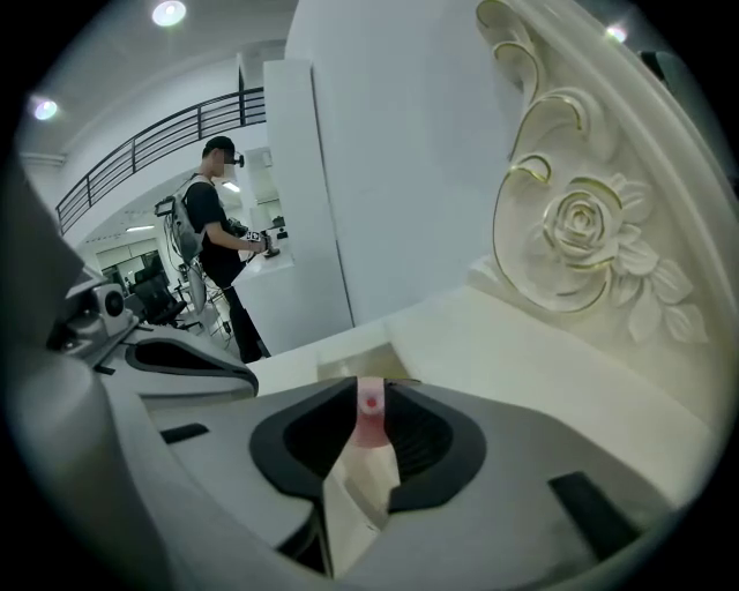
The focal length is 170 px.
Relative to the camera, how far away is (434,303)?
198 mm

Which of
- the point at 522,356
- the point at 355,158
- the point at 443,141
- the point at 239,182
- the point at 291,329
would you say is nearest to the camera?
the point at 522,356

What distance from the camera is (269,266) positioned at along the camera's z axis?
95.4cm

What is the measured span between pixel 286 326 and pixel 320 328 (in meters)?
0.21

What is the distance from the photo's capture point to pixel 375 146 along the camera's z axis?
329mm

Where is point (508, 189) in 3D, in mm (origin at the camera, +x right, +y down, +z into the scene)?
(126, -93, 119)

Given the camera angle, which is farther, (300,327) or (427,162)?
(300,327)

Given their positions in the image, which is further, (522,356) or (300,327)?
(300,327)

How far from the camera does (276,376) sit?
0.23 meters

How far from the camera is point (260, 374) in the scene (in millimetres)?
231

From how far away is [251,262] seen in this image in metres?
1.16

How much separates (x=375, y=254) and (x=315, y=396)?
47.6cm

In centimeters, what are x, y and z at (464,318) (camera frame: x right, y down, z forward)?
(9.8, 2.7, 16.5)

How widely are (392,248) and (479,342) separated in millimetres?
328

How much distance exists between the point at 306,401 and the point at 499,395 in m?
0.11

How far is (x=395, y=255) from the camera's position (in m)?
0.41

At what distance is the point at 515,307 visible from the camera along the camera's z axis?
0.491ft
